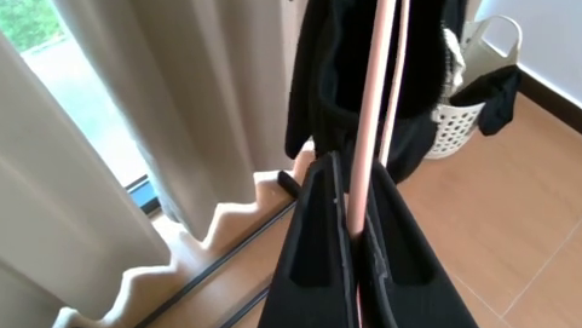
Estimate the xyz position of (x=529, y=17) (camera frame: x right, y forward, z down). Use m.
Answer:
(0.879, 1.425, -0.541)

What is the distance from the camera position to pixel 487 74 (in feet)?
4.380

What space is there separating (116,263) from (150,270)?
5.89 inches

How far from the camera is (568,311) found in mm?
1122

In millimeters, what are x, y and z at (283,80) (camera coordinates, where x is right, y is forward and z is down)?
(-17, 969, -200)

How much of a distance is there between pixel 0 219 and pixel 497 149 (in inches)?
59.60

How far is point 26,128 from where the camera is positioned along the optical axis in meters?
0.651

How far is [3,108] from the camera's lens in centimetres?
60.5

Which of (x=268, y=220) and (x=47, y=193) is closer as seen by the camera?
(x=47, y=193)

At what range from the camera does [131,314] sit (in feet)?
3.710

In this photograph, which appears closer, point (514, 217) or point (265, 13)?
point (265, 13)

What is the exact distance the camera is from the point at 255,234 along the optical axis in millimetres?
1258

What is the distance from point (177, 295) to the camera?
115.2 centimetres

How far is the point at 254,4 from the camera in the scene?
0.774m

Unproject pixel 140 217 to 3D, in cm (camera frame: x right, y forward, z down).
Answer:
(-36.2, 97.3, 13.0)

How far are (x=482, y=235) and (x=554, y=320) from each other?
0.321m

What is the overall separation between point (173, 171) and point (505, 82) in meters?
1.055

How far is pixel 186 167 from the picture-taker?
3.237ft

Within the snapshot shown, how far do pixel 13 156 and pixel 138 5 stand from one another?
32.0 centimetres

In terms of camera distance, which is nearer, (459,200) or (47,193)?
(47,193)

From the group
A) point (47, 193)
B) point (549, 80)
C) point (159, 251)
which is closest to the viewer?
point (47, 193)

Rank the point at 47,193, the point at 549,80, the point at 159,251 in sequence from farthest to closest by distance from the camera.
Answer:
the point at 549,80
the point at 159,251
the point at 47,193

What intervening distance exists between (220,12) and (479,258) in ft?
3.459
